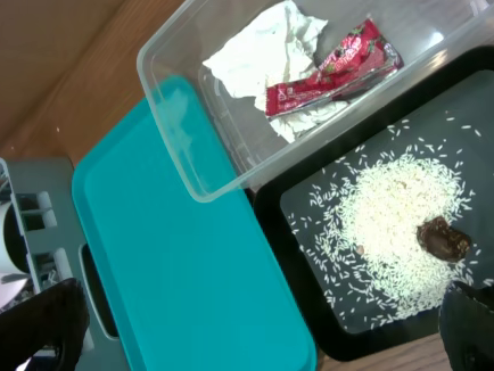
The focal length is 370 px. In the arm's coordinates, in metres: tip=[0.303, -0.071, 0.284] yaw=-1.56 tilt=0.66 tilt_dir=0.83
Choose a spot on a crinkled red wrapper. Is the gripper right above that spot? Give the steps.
Crinkled red wrapper: pixel (364, 56)
Spot straight below the gripper: (415, 203)
Error right in the image ~ -0.043 m
Error up in the image ~ 0.139 m
Image right, in the arm's axes = (cos(yaw), sin(yaw)) = (cos(-1.56), sin(-1.56)) = (0.011, -1.000)
Image up, in the arm's axes = (-sin(yaw), cos(yaw)) = (1.000, 0.011)
Move = error right * image right + error up * image up = -0.043 * (0.011, -1.000) + 0.139 * (1.000, 0.011) = (0.139, 0.045) m
Target = tip + move = (0.303, -0.071) + (0.139, 0.045) = (0.442, -0.026) m
Distance to move = sqrt(0.139**2 + 0.045**2) = 0.146 m
Lined up (within 0.02 m)? 0.146 >= 0.02, so no
